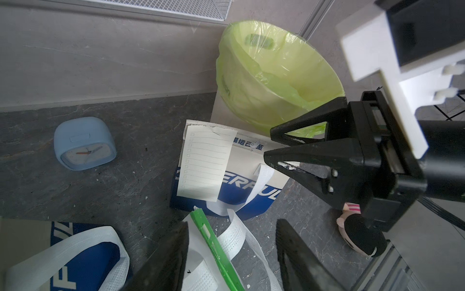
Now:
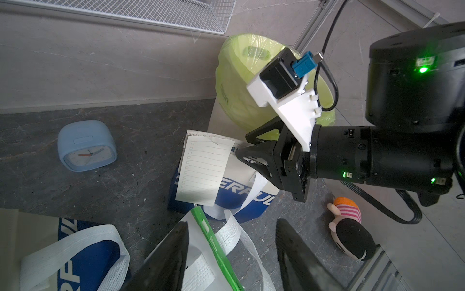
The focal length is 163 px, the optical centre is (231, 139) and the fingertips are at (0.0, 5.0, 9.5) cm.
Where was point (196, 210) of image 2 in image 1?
[196, 213]
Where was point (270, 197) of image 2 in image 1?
[276, 191]
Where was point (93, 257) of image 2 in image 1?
[91, 260]
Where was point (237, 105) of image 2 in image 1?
[239, 97]
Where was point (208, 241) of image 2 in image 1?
[210, 248]
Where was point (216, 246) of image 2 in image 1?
[219, 254]
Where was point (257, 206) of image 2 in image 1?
[262, 201]
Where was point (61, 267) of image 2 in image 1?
[54, 274]
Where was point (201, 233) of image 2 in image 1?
[202, 239]
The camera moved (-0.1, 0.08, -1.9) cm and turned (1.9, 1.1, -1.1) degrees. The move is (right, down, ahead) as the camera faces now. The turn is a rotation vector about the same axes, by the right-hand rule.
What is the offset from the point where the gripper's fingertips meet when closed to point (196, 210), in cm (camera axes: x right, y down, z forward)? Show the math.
Match in image 1: (196, 213)
Lens distortion: small
Without the rotation = (196, 213) rotated by (-1.9, -1.1, 1.1) degrees = (191, 219)
Parallax in y = 219 - 210 = 9 px, too small to triangulate
Depth by eye ≈ 17.0 cm
Right of the camera ≈ -3.7 cm
Down from the camera ≈ 6.9 cm
Offset = (right, down, depth) - fingertips = (-3.7, 6.9, 17.0) - (0.0, 5.0, 9.5) = (-3.7, 1.9, 7.5) cm
Between the fingers? no
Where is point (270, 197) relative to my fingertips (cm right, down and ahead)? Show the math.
Match in image 1: (276, 191)
Lens distortion: small
Without the rotation = (276, 191) rotated by (-1.9, -1.1, 1.1) degrees = (272, 198)
Parallax in x = 272 - 270 = 2 px, too small to triangulate
Depth by eye ≈ 32.7 cm
Right of the camera ≈ 7.8 cm
Down from the camera ≈ 11.0 cm
Offset = (right, down, depth) - fingertips = (7.8, 11.0, 32.7) - (0.0, 5.0, 9.5) = (7.8, 6.0, 23.2) cm
Between the fingers? no
